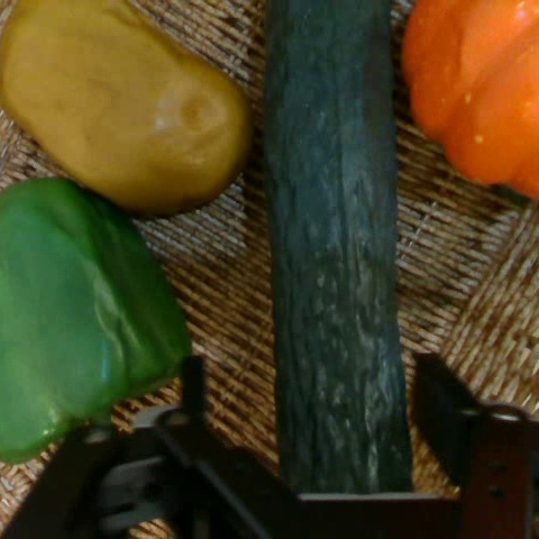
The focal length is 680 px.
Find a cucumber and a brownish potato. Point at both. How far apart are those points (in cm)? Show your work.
Cucumber: pixel (334, 281), depth ~ 18.9 cm
Brownish potato: pixel (122, 101), depth ~ 20.9 cm
Difference in the image plane ~ 8.2 cm
Depth difference = 20.9 - 18.9 = 2.0 cm
Total distance = sqrt(difference in the image plane**2 + depth difference**2) = sqrt(8.2**2 + 2.0**2) = 8.4 cm
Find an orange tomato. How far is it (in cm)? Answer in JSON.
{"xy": [482, 84], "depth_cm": 17.5}
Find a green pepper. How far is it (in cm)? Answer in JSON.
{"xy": [47, 314], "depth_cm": 19.9}
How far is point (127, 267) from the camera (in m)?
0.215
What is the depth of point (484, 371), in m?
0.224
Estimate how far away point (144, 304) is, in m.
0.212
